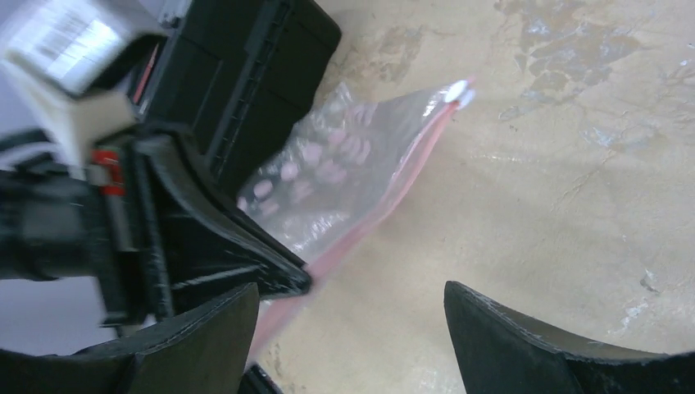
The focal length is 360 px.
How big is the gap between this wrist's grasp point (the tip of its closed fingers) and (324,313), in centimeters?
29.0

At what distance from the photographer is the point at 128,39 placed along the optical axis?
0.451 feet

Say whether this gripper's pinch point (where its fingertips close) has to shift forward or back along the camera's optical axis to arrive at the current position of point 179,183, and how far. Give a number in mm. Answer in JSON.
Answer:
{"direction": "forward", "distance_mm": 24}

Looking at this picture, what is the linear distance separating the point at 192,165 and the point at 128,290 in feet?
0.228

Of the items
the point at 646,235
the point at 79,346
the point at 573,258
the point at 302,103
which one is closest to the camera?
the point at 646,235

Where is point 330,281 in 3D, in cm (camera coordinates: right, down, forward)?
(-2.8, 9.7, 42.8)

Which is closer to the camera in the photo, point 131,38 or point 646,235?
point 131,38

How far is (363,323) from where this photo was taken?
14.88 inches

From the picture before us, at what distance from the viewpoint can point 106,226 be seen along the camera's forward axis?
0.157 metres

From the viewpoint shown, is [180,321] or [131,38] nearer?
[180,321]

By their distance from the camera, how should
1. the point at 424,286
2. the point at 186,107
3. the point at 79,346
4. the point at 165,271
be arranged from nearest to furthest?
the point at 165,271, the point at 424,286, the point at 186,107, the point at 79,346

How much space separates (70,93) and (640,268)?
0.335m

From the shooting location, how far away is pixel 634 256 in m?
0.242

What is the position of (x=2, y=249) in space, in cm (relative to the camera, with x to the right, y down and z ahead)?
(-16.0, 2.2, 16.1)

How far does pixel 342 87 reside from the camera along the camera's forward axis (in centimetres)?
51.9

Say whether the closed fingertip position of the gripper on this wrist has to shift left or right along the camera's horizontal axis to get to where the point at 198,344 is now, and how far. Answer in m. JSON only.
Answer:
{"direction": "left", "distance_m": 0.036}

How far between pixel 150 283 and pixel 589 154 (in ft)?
1.039

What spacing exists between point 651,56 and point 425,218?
222 mm

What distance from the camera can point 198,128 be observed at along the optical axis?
0.451 metres

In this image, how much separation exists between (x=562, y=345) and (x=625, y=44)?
0.313 meters

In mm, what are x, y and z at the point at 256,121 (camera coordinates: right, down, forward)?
(-133, -109, 489)

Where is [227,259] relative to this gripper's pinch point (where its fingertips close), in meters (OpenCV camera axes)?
(-0.069, -0.003, 0.053)

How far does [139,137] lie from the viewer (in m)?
0.164

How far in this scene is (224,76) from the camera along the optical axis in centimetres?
45.4

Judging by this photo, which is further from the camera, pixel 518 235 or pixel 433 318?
pixel 433 318

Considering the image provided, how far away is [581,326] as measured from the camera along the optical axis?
251mm

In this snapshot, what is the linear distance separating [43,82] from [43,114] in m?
0.014
